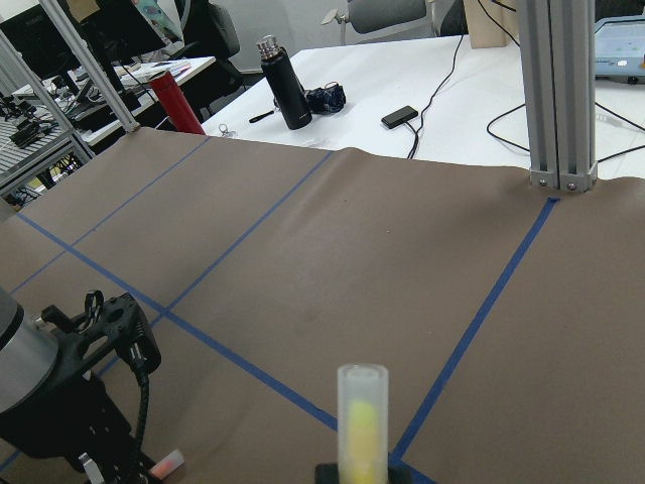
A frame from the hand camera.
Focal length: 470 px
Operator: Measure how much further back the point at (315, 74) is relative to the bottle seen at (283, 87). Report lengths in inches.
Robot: 12.5
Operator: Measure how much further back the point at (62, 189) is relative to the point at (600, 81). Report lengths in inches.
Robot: 13.0
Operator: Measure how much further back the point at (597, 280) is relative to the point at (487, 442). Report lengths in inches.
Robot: 2.8
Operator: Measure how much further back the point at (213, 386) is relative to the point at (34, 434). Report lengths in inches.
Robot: 7.0
